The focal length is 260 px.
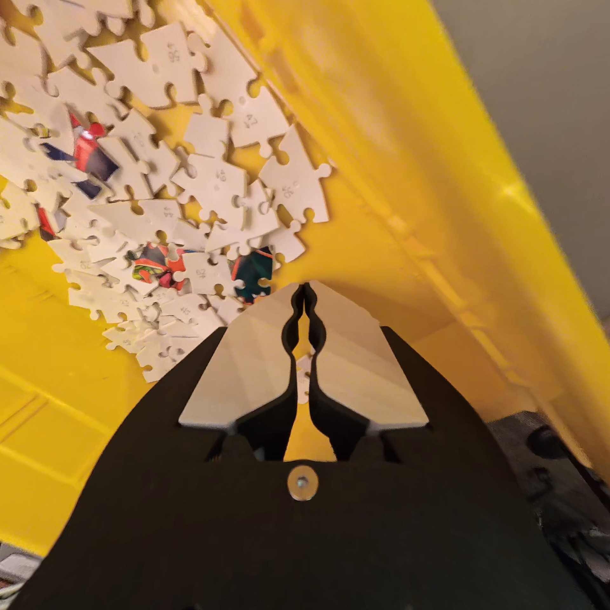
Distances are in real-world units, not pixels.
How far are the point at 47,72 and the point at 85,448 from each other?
17.7 centimetres

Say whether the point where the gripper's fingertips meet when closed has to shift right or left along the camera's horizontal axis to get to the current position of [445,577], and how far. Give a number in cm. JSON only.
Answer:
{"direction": "right", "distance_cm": 2.1}

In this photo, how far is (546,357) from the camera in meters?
0.041

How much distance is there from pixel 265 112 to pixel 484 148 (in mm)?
107

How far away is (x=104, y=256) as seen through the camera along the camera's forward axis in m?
0.141

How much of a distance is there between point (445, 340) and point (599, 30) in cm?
12.5

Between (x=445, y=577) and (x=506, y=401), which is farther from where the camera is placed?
(x=506, y=401)

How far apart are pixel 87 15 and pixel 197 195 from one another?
0.219 feet

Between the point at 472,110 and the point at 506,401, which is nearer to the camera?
the point at 472,110

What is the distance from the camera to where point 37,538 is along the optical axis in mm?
111

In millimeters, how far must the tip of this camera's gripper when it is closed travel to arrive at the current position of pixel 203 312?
64

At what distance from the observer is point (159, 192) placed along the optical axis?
5.04 inches

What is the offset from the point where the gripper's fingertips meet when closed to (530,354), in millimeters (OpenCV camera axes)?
(41, 19, -96)

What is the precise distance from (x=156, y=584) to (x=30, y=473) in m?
0.139

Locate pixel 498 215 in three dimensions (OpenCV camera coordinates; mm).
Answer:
(21, -10, 28)

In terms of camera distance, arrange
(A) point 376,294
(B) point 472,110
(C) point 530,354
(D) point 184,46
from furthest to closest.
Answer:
(A) point 376,294, (D) point 184,46, (C) point 530,354, (B) point 472,110

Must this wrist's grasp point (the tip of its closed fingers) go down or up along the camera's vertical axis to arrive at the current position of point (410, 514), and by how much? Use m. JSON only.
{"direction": "down", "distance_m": 0.047}

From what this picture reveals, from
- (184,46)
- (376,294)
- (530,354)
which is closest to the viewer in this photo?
(530,354)

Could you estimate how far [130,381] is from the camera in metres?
0.170

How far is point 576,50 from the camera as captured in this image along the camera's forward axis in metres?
0.089

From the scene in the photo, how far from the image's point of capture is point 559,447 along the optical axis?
1102 mm

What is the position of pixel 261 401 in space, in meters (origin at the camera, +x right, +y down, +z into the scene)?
(-0.012, 0.026, 0.068)

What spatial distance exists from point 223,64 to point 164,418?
0.125m

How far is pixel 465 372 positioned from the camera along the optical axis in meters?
0.119

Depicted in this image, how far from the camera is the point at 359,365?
0.079 meters

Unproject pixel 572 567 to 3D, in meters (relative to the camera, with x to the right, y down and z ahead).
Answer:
(1.168, 1.147, 1.118)
